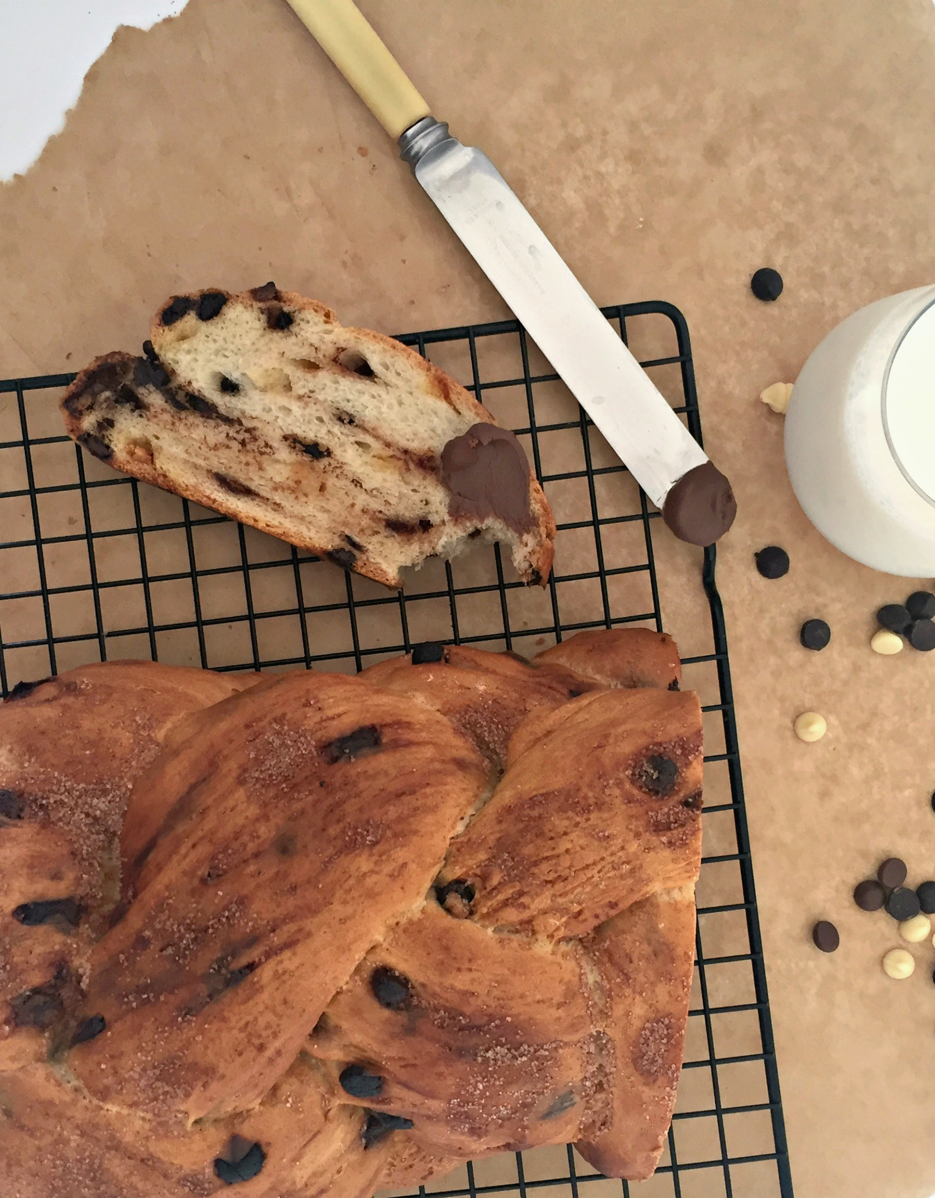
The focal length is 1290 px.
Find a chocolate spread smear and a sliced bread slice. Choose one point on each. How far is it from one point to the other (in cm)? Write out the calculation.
Chocolate spread smear: at (487, 477), depth ≈ 37.4 cm
Sliced bread slice: at (310, 434), depth ≈ 39.1 cm
Gap across the image ≈ 5.6 cm
Depth gap = 39.1 - 37.4 = 1.7 cm
Total distance = sqrt(gap across the image^2 + depth gap^2) = sqrt(5.6^2 + 1.7^2) = 5.9 cm
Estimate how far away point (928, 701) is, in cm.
44.2
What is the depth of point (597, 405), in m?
0.41
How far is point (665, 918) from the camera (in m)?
0.35
